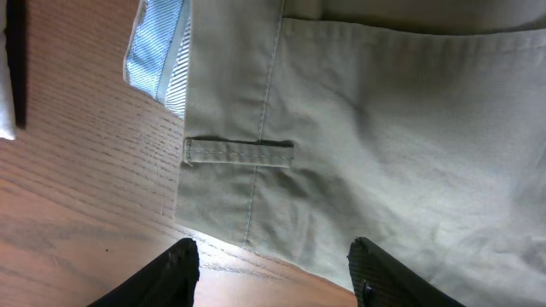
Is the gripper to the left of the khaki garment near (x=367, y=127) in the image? Yes
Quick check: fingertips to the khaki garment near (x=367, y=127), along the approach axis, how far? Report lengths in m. Approx. 0.09 m
